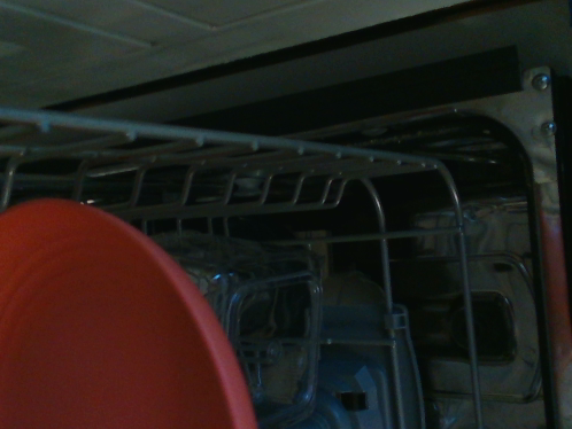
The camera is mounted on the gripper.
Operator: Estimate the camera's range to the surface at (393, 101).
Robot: about 0.425 meters
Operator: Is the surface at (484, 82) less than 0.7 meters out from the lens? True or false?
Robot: true
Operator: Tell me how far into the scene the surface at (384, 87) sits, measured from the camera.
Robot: about 0.427 meters
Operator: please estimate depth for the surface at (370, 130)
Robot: about 0.445 meters
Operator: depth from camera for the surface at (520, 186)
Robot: about 0.432 meters
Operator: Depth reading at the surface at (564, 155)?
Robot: about 0.394 meters
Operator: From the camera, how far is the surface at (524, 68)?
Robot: about 0.398 meters
